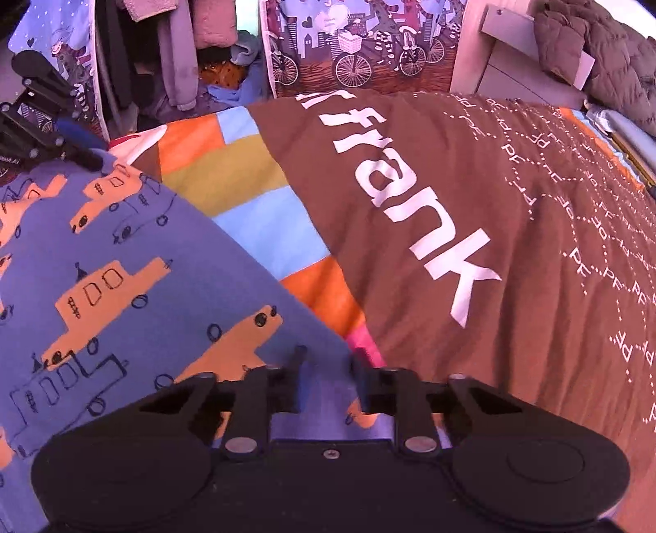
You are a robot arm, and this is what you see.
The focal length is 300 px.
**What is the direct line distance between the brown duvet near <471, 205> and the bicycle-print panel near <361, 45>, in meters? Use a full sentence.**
Going straight from the brown duvet near <471, 205> to the bicycle-print panel near <361, 45> covers 0.618 meters.

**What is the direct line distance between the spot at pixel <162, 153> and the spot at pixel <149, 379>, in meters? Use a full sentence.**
Going straight from the spot at pixel <162, 153> to the spot at pixel <149, 379> covers 0.179 meters.

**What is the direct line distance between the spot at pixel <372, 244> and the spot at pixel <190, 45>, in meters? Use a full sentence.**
Going straight from the spot at pixel <372, 244> to the spot at pixel <190, 45> covers 0.704 meters.

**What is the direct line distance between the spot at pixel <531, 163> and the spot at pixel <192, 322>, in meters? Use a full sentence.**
Going straight from the spot at pixel <531, 163> to the spot at pixel <192, 322> covers 0.390 meters.

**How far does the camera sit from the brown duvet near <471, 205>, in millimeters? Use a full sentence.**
The z-distance from the camera to the brown duvet near <471, 205> is 235 millimeters.

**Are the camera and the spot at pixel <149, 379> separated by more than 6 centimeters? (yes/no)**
yes

